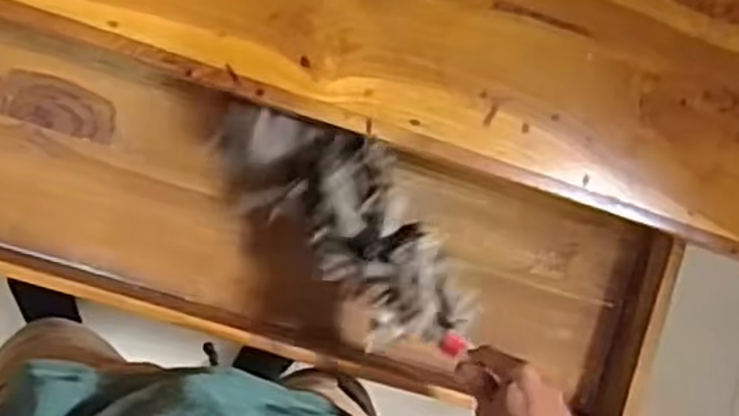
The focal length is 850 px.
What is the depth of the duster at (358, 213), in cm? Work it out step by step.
Edges: (243, 101), (455, 358)
Real size ~ 30.8 cm
Size in the image = sqrt((455 - 243)**2 + (358 - 101)**2) = 333 px
Distance = focal length * real size / size in the image = 850 * 30.8 / 333 = 78.6 cm
